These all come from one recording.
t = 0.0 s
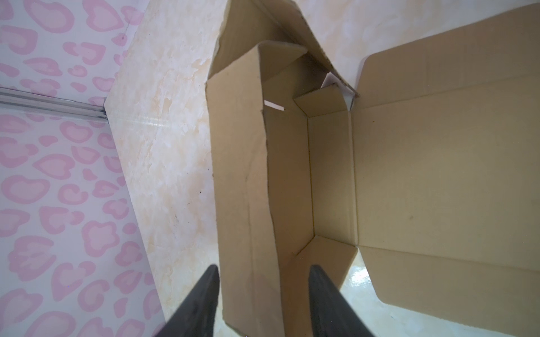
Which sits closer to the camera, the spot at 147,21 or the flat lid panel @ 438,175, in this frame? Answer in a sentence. Looking at the spot at 147,21 and the flat lid panel @ 438,175, the camera sits closer to the flat lid panel @ 438,175.
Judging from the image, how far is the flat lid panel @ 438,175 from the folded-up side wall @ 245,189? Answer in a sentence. The real-world distance between the flat lid panel @ 438,175 and the folded-up side wall @ 245,189 is approximately 189mm.
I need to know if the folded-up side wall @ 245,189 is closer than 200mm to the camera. Yep
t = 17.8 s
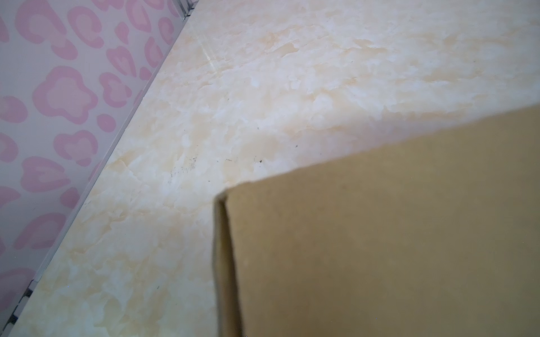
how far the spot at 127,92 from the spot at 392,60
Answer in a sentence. The spot at 127,92 and the spot at 392,60 sit about 508mm from each other.
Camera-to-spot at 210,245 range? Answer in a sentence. Along the camera's viewing axis, the spot at 210,245 is 207mm out.
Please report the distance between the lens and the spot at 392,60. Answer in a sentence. The photo places the spot at 392,60 at a depth of 248mm.
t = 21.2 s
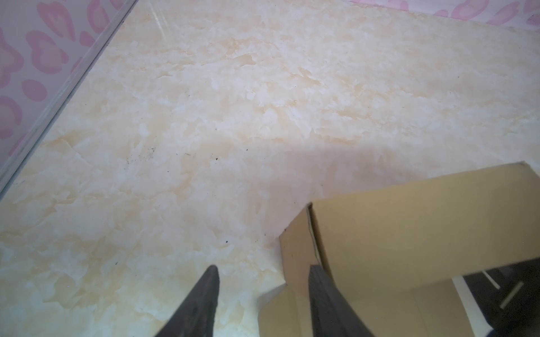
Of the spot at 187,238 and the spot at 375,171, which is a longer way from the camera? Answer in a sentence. Between the spot at 187,238 and the spot at 375,171, the one lying at greater depth is the spot at 375,171.
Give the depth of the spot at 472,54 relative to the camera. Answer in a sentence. The distance between the lens and the spot at 472,54 is 381mm.
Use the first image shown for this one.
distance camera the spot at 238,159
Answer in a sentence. The range from the camera to the spot at 238,159 is 102mm.
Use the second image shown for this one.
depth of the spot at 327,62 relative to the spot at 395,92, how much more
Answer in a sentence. Compared with the spot at 395,92, the spot at 327,62 is farther from the lens by 50mm.
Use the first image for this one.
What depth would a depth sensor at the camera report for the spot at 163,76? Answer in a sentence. The z-distance from the camera to the spot at 163,76 is 408mm.
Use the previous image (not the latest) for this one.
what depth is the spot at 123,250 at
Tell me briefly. The spot at 123,250 appears at a camera distance of 233mm.
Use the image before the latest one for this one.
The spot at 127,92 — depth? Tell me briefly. Measured from the camera, the spot at 127,92 is 423mm away.
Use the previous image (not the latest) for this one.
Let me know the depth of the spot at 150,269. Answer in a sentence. The photo places the spot at 150,269 at a depth of 213mm.
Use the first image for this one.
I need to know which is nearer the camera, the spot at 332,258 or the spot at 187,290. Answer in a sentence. When the spot at 332,258 and the spot at 187,290 are compared by distance to the camera, the closer is the spot at 332,258.
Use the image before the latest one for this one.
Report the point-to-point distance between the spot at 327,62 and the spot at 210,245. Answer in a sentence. Measured in 3D, the distance from the spot at 327,62 to the spot at 210,245 is 279mm.
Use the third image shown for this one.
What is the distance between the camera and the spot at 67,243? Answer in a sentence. The estimated depth of the spot at 67,243 from the camera is 236mm.
